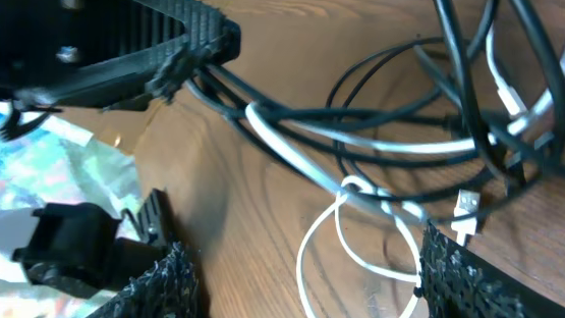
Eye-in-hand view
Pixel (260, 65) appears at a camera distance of 54.6 centimetres.
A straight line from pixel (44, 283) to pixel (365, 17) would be 44.9 centimetres long.
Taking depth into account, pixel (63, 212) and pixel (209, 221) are 16.4 centimetres apart.
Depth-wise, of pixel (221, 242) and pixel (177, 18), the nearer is pixel (177, 18).
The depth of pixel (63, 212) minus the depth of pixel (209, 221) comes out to -8.0 centimetres.
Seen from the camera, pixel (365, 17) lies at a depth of 38.6 centimetres.
